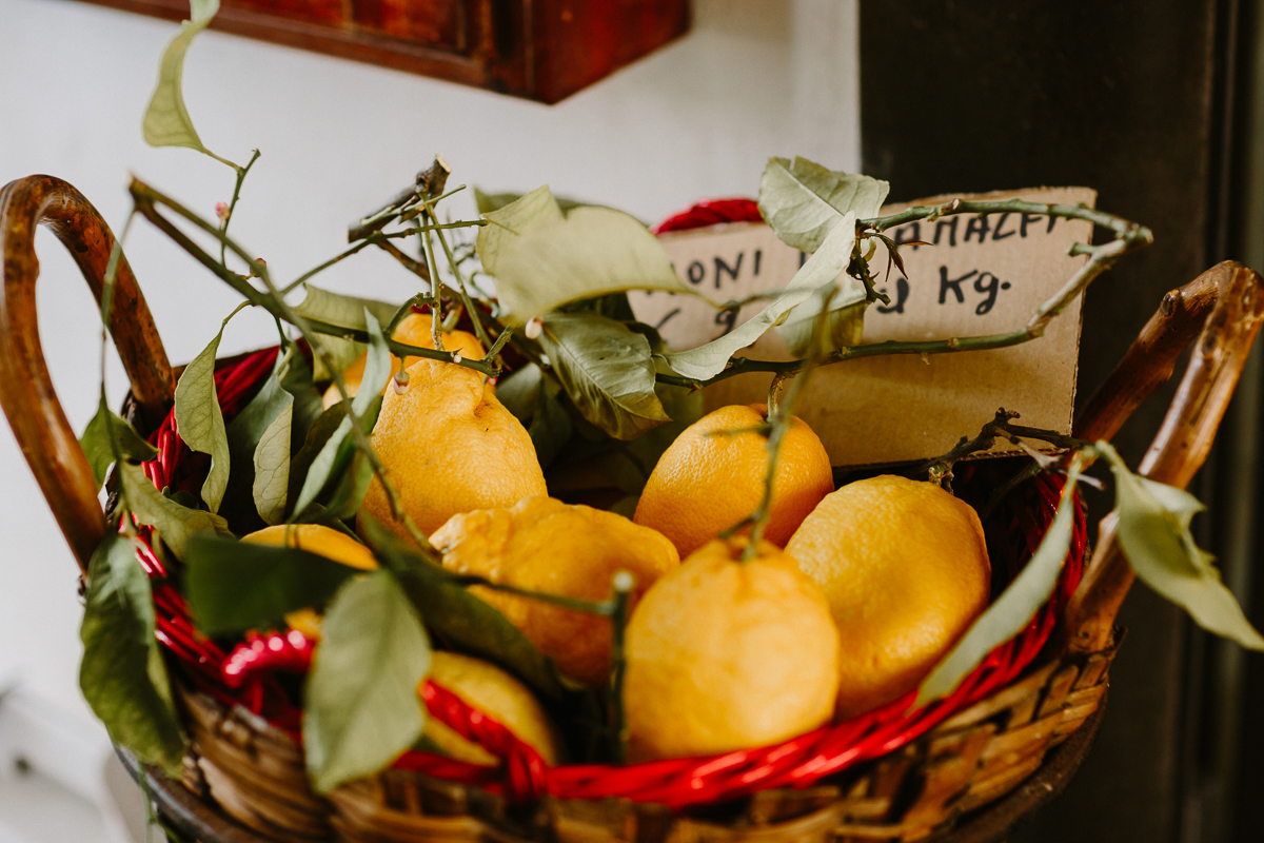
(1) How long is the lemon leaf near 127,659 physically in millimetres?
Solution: 90 millimeters
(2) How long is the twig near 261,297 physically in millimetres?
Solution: 180 millimeters
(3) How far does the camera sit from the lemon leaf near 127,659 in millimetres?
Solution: 471 millimeters
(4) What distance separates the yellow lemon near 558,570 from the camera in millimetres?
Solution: 481 millimeters
